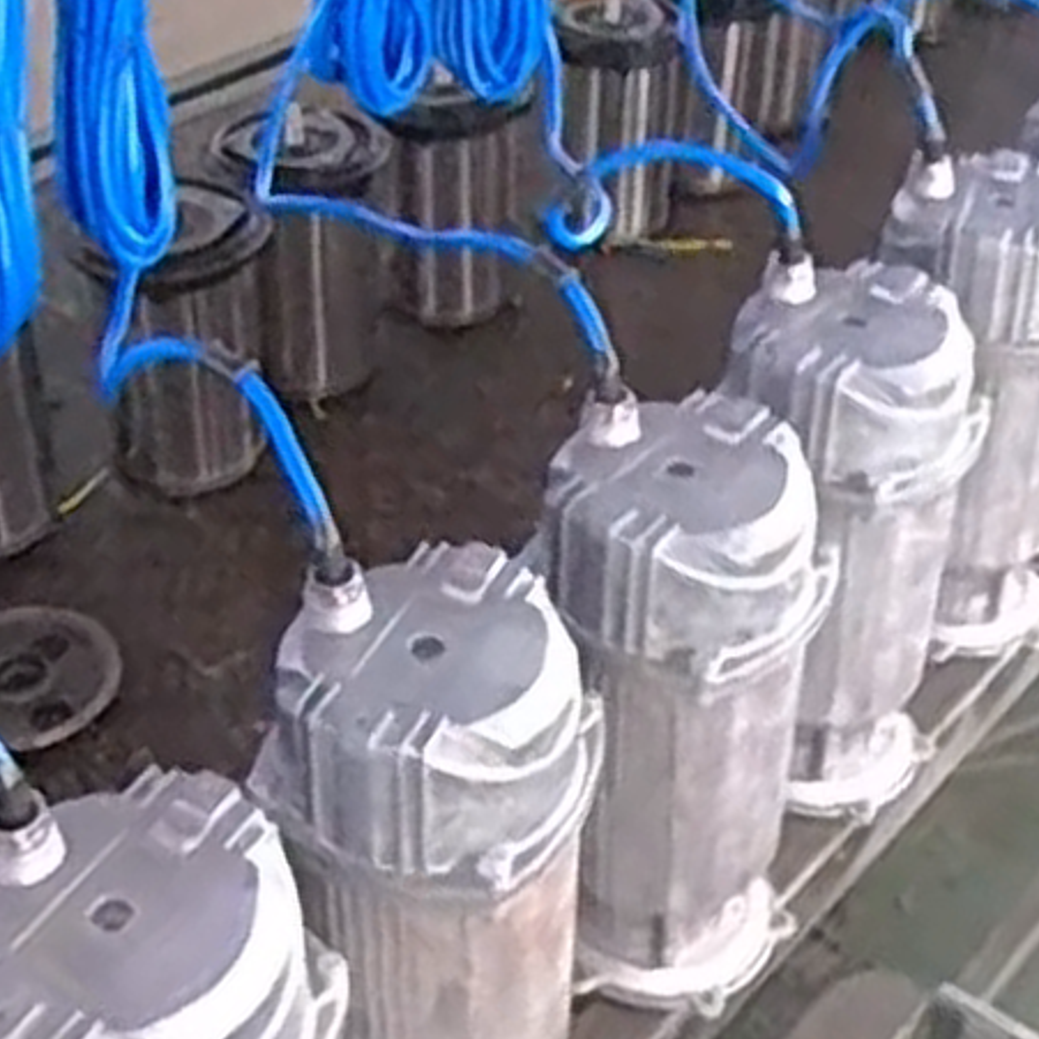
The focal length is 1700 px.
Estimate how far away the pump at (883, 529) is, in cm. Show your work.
Edges: (806, 262), (880, 807)
Physical size ~ 30.6 cm
Size in pixels = sqrt((880 - 806)**2 + (807 - 262)**2) = 550 px
Distance = focal length * physical size / size in pixels = 1700 * 30.6 / 550 = 94.6 cm
